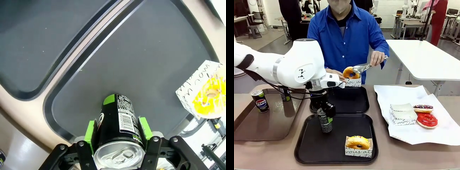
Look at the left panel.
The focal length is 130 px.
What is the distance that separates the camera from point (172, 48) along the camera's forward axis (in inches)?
8.02

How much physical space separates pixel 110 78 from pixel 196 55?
0.580 feet

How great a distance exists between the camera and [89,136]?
10.9 centimetres

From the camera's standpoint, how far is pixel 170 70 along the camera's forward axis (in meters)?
0.215

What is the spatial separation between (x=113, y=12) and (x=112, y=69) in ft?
0.305

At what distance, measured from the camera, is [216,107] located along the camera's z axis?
154 mm

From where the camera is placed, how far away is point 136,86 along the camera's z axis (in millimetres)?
217

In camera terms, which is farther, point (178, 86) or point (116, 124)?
point (178, 86)

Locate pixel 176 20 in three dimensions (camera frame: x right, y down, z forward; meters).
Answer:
(0.115, -0.118, 0.188)

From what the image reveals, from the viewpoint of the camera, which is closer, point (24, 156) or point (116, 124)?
point (116, 124)

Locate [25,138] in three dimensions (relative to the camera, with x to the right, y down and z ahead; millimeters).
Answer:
(-200, 118, 226)

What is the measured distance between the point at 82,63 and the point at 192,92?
192 mm

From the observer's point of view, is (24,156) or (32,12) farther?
(24,156)

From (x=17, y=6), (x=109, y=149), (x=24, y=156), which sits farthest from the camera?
(x=24, y=156)

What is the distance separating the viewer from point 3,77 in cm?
18.3

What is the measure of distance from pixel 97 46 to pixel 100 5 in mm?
67

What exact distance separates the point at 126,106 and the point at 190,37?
180 mm

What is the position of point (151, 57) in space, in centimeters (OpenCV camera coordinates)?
(6.5, -4.9, 20.5)

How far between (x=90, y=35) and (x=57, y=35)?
5.4cm

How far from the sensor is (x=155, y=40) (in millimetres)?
197

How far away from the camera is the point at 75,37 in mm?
183

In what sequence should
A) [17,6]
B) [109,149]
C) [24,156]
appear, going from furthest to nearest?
[24,156]
[17,6]
[109,149]

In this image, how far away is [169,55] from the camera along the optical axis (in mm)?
206
